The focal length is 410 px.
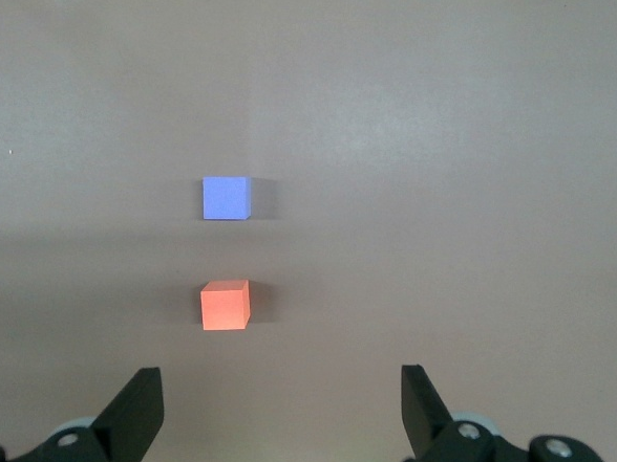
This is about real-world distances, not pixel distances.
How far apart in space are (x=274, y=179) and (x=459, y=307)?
1.195 feet

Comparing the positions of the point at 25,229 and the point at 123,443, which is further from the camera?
the point at 25,229

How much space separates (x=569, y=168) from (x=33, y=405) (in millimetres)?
965

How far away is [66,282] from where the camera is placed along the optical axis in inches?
25.83

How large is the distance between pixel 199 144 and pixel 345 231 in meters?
0.263

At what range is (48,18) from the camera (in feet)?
1.942

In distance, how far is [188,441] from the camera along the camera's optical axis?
27.66 inches

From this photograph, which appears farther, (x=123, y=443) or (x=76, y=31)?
(x=76, y=31)

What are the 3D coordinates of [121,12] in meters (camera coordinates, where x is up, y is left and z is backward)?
(0.324, 0.276, -0.590)

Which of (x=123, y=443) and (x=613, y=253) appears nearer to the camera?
(x=123, y=443)

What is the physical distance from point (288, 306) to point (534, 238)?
411 mm

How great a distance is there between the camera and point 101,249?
648 mm

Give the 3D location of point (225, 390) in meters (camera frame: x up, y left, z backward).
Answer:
(-0.270, 0.141, -0.688)

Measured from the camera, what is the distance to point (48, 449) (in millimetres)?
102

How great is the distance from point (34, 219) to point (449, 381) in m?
0.728

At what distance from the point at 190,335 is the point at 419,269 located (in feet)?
1.279

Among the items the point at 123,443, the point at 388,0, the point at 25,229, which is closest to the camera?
the point at 123,443

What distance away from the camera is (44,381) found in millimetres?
684

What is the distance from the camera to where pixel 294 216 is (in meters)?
0.641

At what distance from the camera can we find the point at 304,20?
23.30 inches

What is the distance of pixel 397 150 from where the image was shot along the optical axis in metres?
0.623

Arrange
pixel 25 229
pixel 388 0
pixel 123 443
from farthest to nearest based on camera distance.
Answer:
1. pixel 25 229
2. pixel 388 0
3. pixel 123 443

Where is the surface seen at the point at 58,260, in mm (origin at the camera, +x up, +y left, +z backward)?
(-47, 403, -650)
